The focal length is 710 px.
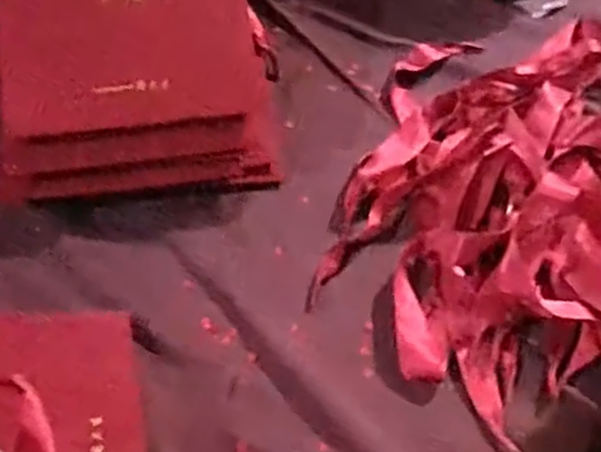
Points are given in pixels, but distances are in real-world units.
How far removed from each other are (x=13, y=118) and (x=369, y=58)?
0.254 m

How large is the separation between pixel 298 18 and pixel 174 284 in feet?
0.751

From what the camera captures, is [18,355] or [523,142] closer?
[18,355]

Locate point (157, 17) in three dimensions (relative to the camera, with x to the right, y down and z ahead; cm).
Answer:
(-8.3, -12.0, 40.2)

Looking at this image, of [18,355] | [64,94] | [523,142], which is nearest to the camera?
[18,355]

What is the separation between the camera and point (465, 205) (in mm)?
415

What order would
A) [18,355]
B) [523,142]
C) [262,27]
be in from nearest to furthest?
[18,355] → [523,142] → [262,27]

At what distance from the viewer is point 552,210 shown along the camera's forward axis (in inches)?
15.77

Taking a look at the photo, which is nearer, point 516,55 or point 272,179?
point 272,179

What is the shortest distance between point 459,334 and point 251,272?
118mm

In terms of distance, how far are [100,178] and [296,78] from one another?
159mm

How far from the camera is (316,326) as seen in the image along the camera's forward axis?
1.301ft

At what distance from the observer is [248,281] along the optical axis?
0.407 m

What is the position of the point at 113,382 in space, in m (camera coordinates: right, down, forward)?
(-0.092, 0.077, 0.354)

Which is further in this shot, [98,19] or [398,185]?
[398,185]

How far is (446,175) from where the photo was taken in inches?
17.09

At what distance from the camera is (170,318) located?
0.380m

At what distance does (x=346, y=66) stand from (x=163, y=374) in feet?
0.829

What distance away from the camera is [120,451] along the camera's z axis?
0.341 metres

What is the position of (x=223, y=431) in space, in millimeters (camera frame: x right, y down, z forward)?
(-38, 101, 359)

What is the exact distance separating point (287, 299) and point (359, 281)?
0.042 metres

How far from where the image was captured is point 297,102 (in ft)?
1.561

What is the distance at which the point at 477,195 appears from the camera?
1.364 feet
